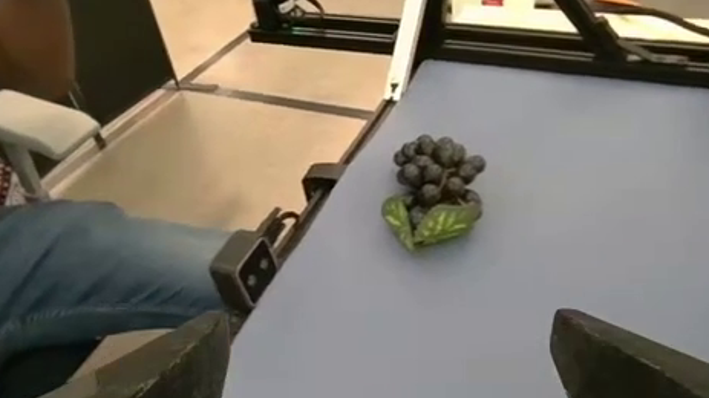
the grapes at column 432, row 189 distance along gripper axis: 11 inches
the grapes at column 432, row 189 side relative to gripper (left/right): right
